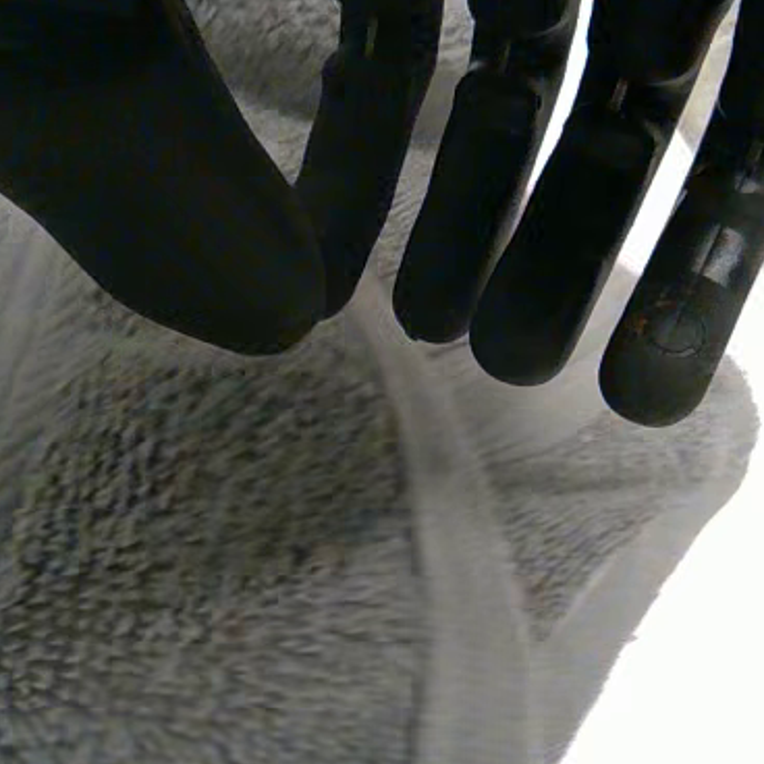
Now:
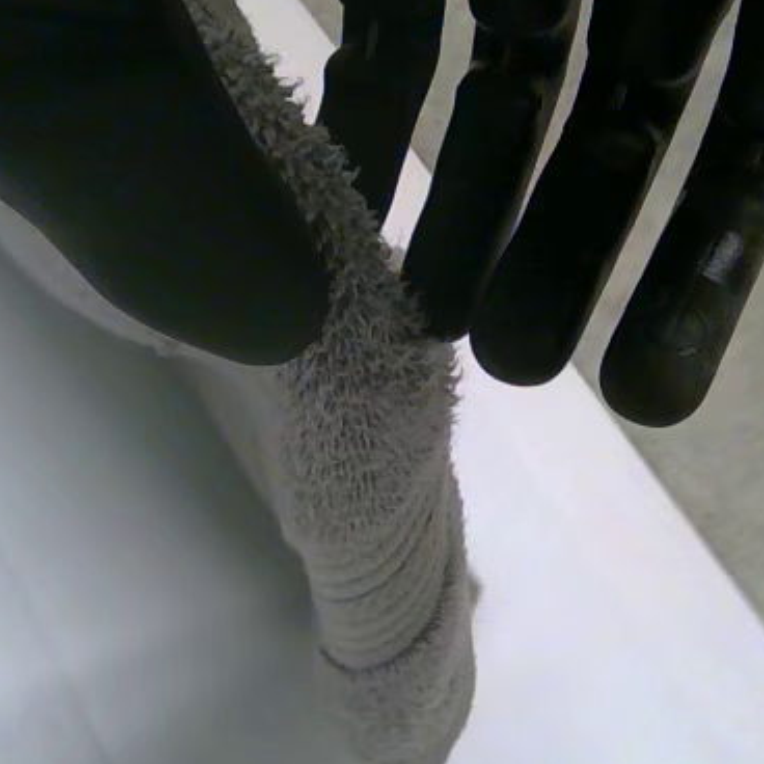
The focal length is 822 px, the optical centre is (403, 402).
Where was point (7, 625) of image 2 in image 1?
out of view
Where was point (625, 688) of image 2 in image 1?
out of view
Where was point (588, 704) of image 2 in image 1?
out of view
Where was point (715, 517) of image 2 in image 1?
out of view
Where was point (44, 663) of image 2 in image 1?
out of view
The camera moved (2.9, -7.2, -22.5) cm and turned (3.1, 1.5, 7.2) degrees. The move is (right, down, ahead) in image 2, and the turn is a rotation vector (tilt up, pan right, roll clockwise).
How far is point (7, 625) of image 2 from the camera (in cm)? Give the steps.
Match in image 1: out of view, so can't triangulate
Depth ≈ 31.3 cm
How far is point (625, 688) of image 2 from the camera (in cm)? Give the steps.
Match in image 1: out of view, so can't triangulate
Depth ≈ 50.8 cm
